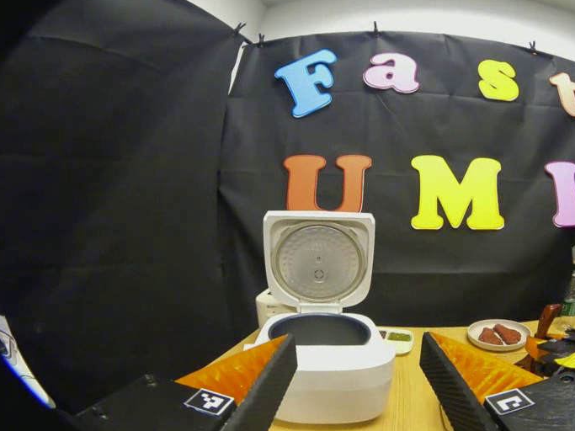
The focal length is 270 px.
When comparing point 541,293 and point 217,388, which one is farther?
point 541,293

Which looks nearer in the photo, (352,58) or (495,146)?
(495,146)

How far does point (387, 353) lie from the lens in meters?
0.310

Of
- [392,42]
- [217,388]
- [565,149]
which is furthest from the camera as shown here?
[392,42]

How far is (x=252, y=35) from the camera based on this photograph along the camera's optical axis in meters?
1.135

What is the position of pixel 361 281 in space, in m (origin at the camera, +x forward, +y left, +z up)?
(0.551, -0.155, -0.164)

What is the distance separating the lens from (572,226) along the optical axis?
609 mm

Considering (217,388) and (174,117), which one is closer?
(217,388)

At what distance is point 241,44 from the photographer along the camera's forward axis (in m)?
1.083

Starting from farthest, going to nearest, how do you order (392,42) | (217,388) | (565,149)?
(392,42) > (565,149) > (217,388)

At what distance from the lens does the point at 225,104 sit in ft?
3.510

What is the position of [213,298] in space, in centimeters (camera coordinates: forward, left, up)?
(99.0, 30.9, -35.7)

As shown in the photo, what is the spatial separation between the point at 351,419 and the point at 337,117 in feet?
3.544

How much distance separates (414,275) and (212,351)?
0.866 m

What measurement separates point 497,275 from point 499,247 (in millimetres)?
125

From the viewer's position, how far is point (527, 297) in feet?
2.207

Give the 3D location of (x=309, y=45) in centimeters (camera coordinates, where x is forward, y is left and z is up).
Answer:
(105.1, -3.2, 91.3)

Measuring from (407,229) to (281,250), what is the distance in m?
0.546

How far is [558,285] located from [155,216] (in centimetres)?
154.1

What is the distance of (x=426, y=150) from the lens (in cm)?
88.4

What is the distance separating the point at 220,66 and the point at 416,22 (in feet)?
3.164

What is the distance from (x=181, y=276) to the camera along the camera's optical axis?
891mm

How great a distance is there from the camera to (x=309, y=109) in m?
1.042
